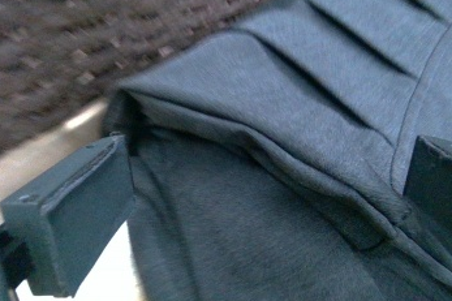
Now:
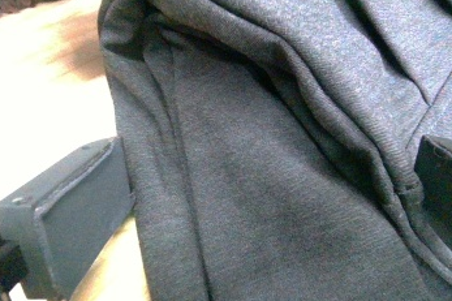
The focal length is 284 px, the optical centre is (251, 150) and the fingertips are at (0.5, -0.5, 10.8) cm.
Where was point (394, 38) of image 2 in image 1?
[349, 98]
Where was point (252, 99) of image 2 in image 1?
[234, 177]
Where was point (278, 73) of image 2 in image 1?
[251, 149]
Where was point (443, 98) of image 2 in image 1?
[404, 140]
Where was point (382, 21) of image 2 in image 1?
[336, 88]
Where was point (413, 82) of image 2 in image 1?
[376, 131]
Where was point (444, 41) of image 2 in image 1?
[392, 92]
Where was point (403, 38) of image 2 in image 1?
[357, 96]
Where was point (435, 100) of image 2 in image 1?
[398, 143]
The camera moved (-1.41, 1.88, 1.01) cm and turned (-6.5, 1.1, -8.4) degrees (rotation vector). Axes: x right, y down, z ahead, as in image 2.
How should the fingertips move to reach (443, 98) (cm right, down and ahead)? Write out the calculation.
Same point in image 1: (404, 140)
Lens distortion: small
With the camera's turn undone = (404, 140) rotated by (6.5, -1.1, 8.4) degrees = (400, 130)
Shift in x = 400 - 443 = -43 px
Pixels from centre = 400 - 251 = 149 px
Depth = (focal length · move right - pixels from centre · move ahead) / shift = (284 · (-1.41) - 149 · 1.01) / (-43) = (-400.44 - 150.49) / (-43) = -550.93 / (-43) = 12.8 cm
Right of the camera ≈ 8.8 cm
Down from the camera ≈ -2.4 cm
From the fingertips = (right, down, depth) - fingertips = (8.8, -2.4, 12.8) - (0.5, -0.5, 10.8) = (8.3, -1.9, 2.0) cm
Between the fingers? no
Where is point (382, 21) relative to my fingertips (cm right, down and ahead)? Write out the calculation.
Same point in image 1: (336, 88)
Lens distortion: small
With the camera's turn undone = (336, 88) rotated by (6.5, -1.1, 8.4) degrees = (343, 67)
Shift in y = 67 - 21 = 46 px
Pixels from centre = 67 - 150 = -83 px
Depth = (focal length · move down - pixels from centre · move ahead) / shift = (284 · 1.88 - (-83) · 1.01) / 46 = (533.92 - (-83.83)) / 46 = 617.75 / 46 = 13.4 cm
Right of the camera = (x - centre x) · depth / focal length = (382 - 251) · 13.4 / 284 = 6.2 cm
Down from the camera = (y - centre y) · depth / focal length = (21 - 150) · 13.4 / 284 = -6.1 cm
From the fingertips = (right, down, depth) - fingertips = (6.2, -6.1, 13.4) - (0.5, -0.5, 10.8) = (5.7, -5.6, 2.6) cm
Between the fingers? no
